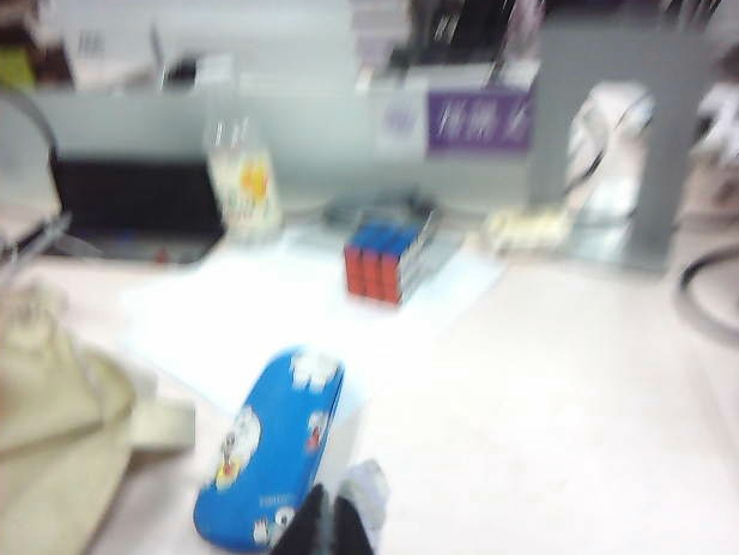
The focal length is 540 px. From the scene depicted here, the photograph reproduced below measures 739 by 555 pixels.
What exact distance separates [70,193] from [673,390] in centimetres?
69.6

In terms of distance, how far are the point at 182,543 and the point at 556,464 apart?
0.760 feet

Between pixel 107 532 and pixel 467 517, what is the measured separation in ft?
0.706

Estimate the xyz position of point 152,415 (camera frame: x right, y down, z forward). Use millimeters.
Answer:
(-142, 90, 361)

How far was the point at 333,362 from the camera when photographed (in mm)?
415

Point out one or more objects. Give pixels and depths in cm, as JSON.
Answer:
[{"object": "white paper sheet", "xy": [249, 312], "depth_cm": 51.8}, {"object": "bag", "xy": [43, 448], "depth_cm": 36.9}]

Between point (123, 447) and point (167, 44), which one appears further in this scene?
point (167, 44)

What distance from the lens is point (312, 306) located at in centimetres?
51.9

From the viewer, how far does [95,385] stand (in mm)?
412

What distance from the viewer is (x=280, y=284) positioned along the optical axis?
0.556 metres

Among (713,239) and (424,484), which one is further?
(713,239)

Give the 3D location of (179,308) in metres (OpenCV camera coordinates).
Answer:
(-0.184, 0.030, 0.533)

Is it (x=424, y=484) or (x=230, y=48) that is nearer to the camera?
(x=424, y=484)

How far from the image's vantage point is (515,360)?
0.432 m

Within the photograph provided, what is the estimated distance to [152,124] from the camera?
65.4 cm

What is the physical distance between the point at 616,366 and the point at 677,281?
149mm

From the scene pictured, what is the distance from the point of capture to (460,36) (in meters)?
0.758

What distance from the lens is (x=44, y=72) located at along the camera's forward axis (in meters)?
0.985
